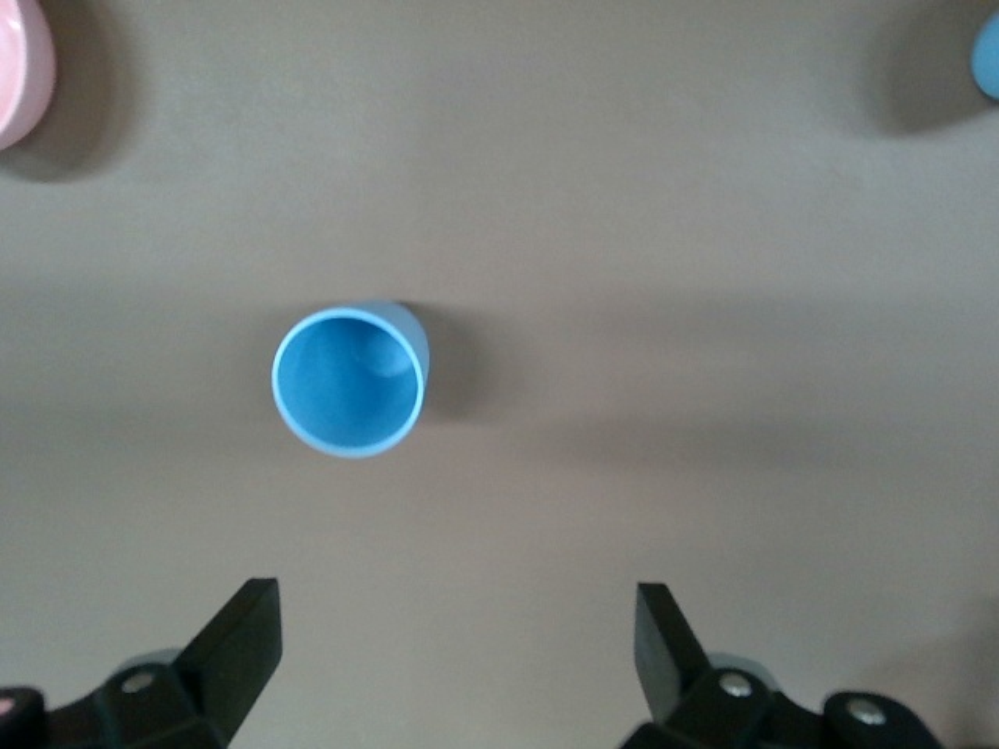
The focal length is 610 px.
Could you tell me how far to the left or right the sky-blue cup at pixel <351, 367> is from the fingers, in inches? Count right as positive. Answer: -3.5
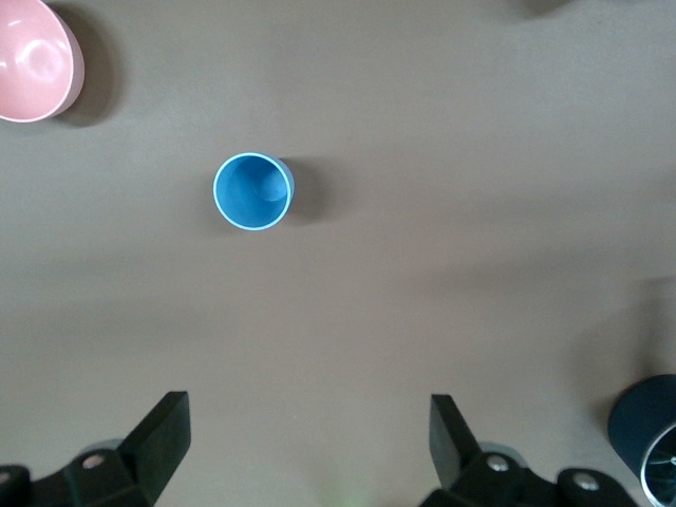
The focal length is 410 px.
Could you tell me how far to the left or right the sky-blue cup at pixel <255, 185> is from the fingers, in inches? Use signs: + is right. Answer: -3.6
